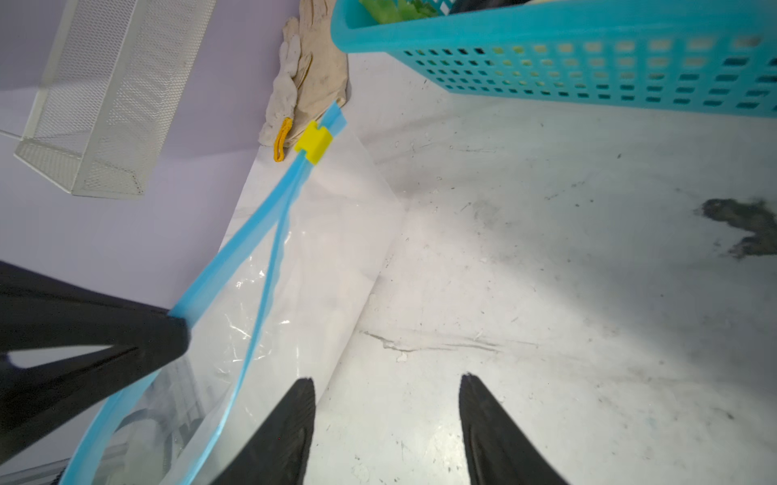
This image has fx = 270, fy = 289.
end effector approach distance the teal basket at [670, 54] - 6 cm
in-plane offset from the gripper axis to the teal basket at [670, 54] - 11 cm right, 10 cm up
